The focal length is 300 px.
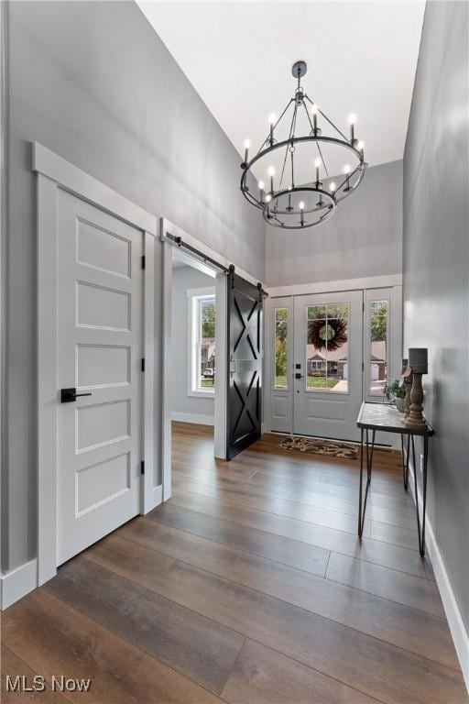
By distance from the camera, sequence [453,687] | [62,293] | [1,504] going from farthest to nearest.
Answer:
[62,293] > [1,504] > [453,687]

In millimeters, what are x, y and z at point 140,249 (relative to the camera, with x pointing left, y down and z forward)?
(753, -819, 2416)

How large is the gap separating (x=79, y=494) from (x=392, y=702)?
1836 mm

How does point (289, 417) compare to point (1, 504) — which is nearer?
point (1, 504)

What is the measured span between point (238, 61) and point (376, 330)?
11.4 feet

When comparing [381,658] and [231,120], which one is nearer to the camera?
[381,658]

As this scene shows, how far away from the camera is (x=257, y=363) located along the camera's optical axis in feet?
15.1

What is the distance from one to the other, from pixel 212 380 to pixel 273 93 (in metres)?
4.36

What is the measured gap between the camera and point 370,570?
1811 millimetres

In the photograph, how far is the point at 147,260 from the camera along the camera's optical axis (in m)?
2.44

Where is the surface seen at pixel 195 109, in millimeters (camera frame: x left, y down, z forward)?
(401, -2493, 3100)

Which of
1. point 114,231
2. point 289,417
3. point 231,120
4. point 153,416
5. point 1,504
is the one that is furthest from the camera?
point 289,417

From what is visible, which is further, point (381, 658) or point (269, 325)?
point (269, 325)

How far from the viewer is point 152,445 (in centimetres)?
253

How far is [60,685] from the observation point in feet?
3.89

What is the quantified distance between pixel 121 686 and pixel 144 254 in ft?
8.05

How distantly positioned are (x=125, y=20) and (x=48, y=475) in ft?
10.5

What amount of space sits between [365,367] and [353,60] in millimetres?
3418

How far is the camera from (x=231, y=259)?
3.90 metres

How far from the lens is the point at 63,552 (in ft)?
6.03

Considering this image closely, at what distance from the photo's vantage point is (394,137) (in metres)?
3.80

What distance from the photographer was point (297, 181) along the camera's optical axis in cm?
478

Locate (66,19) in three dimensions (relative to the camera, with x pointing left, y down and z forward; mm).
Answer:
(1015, -2005, 1819)
